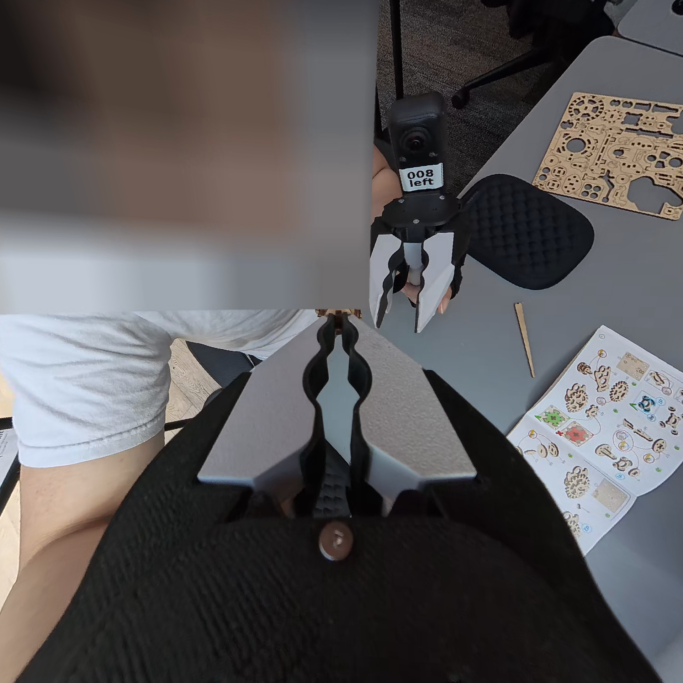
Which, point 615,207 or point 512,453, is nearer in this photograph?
point 512,453

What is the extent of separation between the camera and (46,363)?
24.2 cm

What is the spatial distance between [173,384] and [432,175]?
149.5 centimetres

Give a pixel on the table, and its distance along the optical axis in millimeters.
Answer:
[480, 351], 408 millimeters

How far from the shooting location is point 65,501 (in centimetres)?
24.8

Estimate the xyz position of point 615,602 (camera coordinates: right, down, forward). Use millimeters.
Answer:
(311, 296, 325)

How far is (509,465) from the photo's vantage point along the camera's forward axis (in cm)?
6.7

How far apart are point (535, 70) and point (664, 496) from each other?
5.307 feet

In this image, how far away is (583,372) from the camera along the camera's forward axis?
1.185 ft

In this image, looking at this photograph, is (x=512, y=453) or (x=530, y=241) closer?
(x=512, y=453)

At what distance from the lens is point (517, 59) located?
1.07 metres

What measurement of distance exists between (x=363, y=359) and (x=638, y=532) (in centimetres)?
45.9

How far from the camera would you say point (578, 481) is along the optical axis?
350 millimetres

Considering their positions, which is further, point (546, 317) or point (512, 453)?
point (546, 317)

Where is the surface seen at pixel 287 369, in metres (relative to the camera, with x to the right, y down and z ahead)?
(-0.018, 0.009, 0.097)

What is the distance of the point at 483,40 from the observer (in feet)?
4.25

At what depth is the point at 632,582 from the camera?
325 mm

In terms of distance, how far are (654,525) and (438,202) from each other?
0.44 meters
